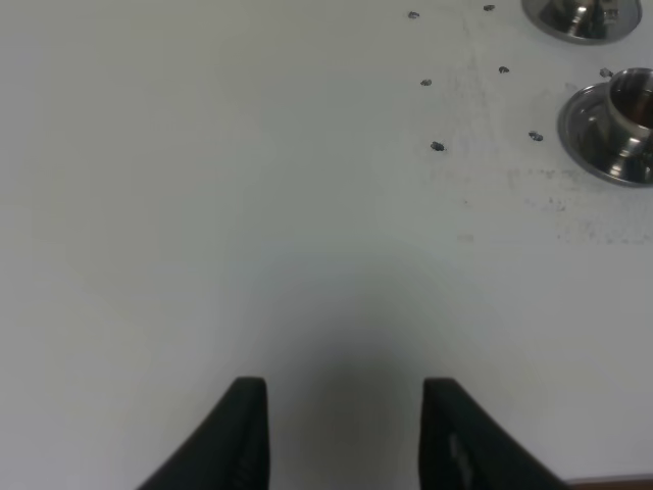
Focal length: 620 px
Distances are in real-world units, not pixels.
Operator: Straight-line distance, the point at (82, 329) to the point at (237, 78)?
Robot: About 19.1 centimetres.
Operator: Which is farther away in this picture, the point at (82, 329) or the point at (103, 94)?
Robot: The point at (103, 94).
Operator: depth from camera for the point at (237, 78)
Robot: About 41.4 centimetres.
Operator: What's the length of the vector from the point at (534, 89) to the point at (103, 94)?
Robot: About 28.2 centimetres.
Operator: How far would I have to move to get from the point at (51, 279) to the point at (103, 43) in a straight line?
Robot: About 18.0 centimetres.
